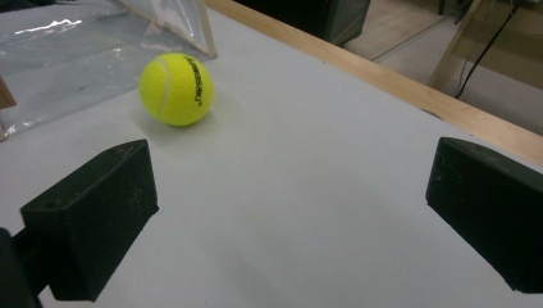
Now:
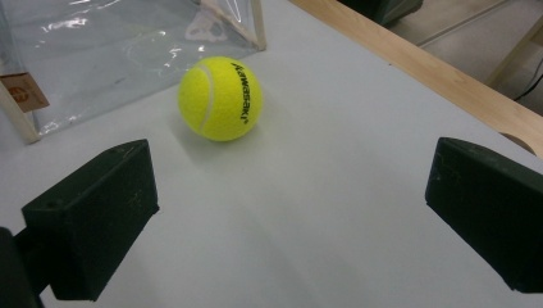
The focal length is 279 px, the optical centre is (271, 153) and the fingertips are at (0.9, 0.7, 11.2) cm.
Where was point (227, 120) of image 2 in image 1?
[183, 102]
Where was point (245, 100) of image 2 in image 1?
[197, 84]
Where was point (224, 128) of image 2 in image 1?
[182, 110]
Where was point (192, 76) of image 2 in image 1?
[150, 67]
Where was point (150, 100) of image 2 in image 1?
[113, 102]
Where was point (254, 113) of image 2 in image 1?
[206, 97]
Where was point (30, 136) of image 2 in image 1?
out of view
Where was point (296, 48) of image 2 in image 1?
[243, 55]
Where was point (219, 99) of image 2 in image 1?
[175, 83]
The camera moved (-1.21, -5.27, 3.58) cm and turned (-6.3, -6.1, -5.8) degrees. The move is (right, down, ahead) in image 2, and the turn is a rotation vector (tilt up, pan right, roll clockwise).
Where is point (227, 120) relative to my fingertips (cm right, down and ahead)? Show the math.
In image 1: (183, 102)
Lens distortion: small
With the camera's turn undone = (183, 102) rotated by (6.3, 6.1, 5.8) degrees = (220, 64)
Shift in y = 64 - 120 = -56 px
Pixels from centre = 64 - 153 = -89 px
Depth = (focal length · move down - pixels from centre · move ahead) / shift = (279 · (-5.27) - (-89) · 3.58) / (-56) = (-1470.33 - (-318.62)) / (-56) = -1151.71 / (-56) = 20.6 cm
Right of the camera = (x - centre x) · depth / focal length = (227 - 271) · 20.6 / 279 = -3.2 cm
Down from the camera = (y - centre y) · depth / focal length = (120 - 153) · 20.6 / 279 = -2.4 cm
Offset = (right, down, depth) - fingertips = (-3.2, -2.4, 20.6) - (0.9, 0.7, 11.2) = (-4.1, -3.1, 9.4) cm
Between the fingers? no
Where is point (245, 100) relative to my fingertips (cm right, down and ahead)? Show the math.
In image 1: (197, 84)
Lens distortion: small
With the camera's turn undone = (197, 84) rotated by (6.3, 6.1, 5.8) degrees = (235, 46)
Shift in y = 46 - 100 = -54 px
Pixels from centre = 46 - 153 = -107 px
Depth = (focal length · move down - pixels from centre · move ahead) / shift = (279 · (-5.27) - (-107) · 3.58) / (-54) = (-1470.33 - (-383.06)) / (-54) = -1087.27 / (-54) = 20.1 cm
Right of the camera = (x - centre x) · depth / focal length = (245 - 271) · 20.1 / 279 = -1.9 cm
Down from the camera = (y - centre y) · depth / focal length = (100 - 153) · 20.1 / 279 = -3.8 cm
Offset = (right, down, depth) - fingertips = (-1.9, -3.8, 20.1) - (0.9, 0.7, 11.2) = (-2.8, -4.5, 8.9) cm
Between the fingers? no
